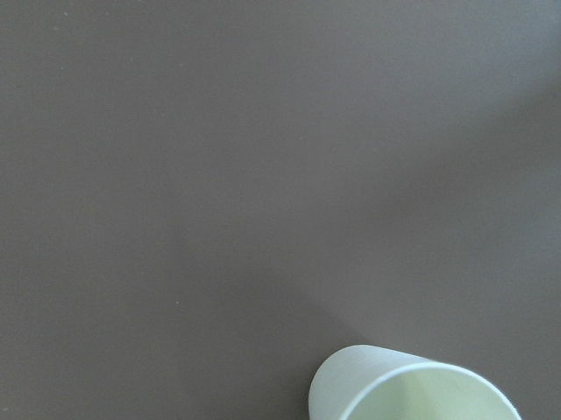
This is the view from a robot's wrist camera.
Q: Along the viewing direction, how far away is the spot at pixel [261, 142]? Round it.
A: Maybe 23 centimeters.
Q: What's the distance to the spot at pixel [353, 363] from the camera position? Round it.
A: Roughly 19 centimeters from the viewpoint.
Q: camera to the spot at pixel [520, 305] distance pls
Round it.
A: Estimated at 24 centimeters.
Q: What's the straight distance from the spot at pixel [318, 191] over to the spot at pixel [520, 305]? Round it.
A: I get 14 centimeters.
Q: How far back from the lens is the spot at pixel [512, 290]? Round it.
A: The camera is 24 centimeters from the spot at pixel [512, 290].
